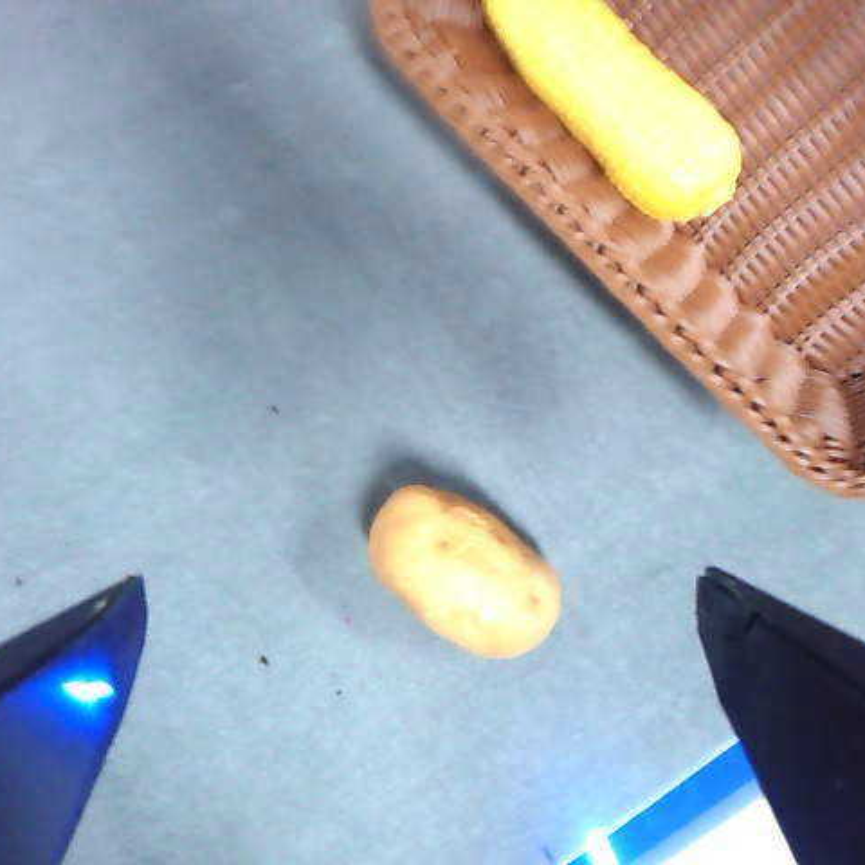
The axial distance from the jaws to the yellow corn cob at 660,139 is 225 millimeters.
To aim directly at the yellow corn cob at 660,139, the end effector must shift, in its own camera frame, up.
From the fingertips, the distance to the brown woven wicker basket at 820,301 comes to 315 millimeters.
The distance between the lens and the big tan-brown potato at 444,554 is 342 millimeters.
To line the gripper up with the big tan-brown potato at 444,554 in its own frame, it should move 8 millimeters to the right and 95 millimeters down.
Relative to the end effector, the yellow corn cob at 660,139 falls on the right.
